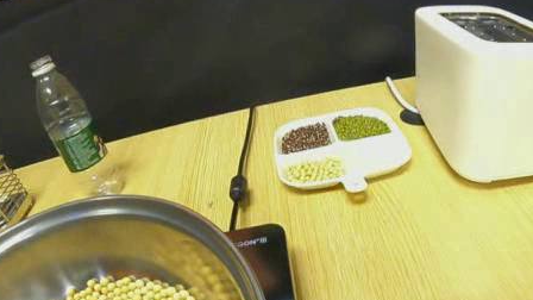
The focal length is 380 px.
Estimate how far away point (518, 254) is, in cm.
28.1
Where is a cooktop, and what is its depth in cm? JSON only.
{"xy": [265, 254], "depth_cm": 28.0}
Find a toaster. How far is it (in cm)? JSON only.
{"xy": [490, 87], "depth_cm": 28.3}
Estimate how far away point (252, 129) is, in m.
0.563
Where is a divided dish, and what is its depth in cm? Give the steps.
Location: (339, 152)
Edges: (274, 166), (407, 139)
Apparent size = sqrt((407 - 274)**2 + (166 - 139)**2) = 136 px
Real size ~ 15.9 cm
Depth = focal length * real size / apparent size = 380 * 15.9 / 136 = 44.4 cm
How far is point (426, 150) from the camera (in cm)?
42.8
